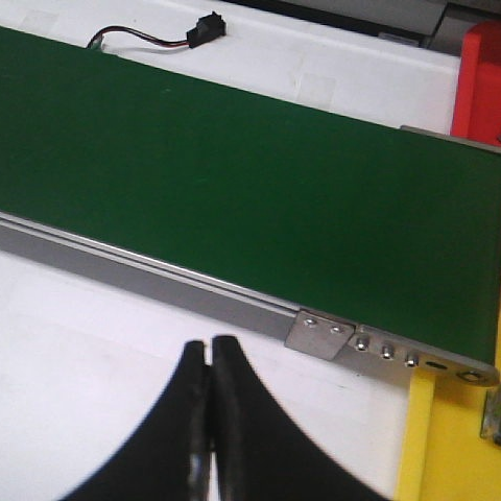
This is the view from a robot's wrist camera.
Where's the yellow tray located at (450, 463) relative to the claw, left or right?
right
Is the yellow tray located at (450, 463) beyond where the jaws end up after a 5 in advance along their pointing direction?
Yes
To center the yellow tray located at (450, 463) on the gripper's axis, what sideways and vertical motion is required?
Right 5.8 in; down 6.8 in
